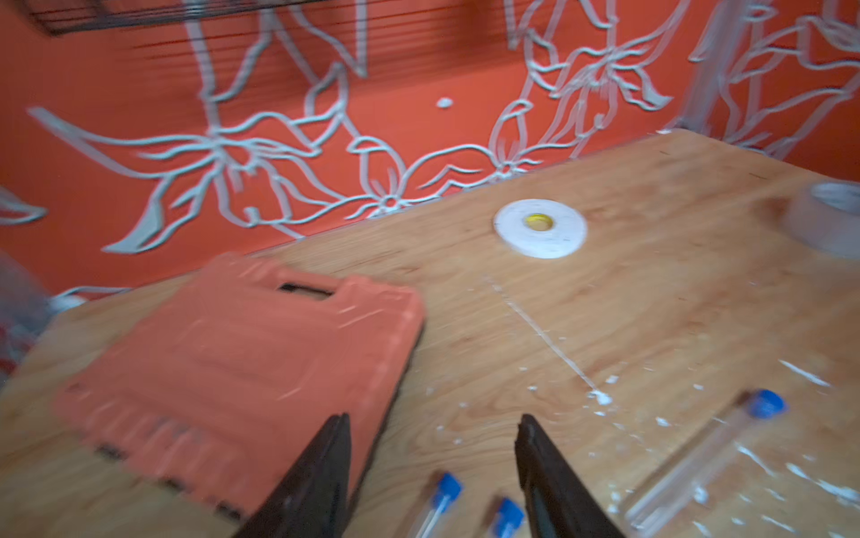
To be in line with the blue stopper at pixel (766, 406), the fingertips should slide 25.6 centimeters to the right.
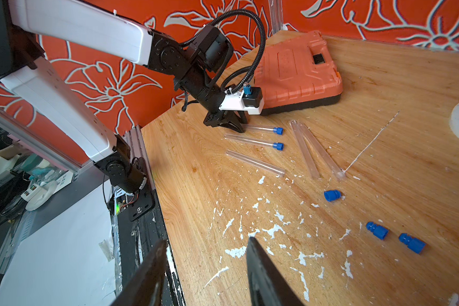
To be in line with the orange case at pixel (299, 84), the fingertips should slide 21.8 centimeters to the right.
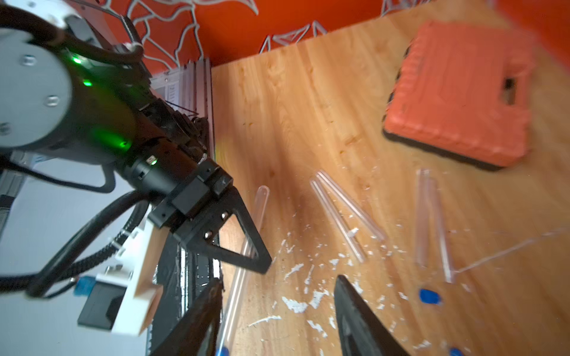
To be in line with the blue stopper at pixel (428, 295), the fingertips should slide 20.6 centimeters to the right.
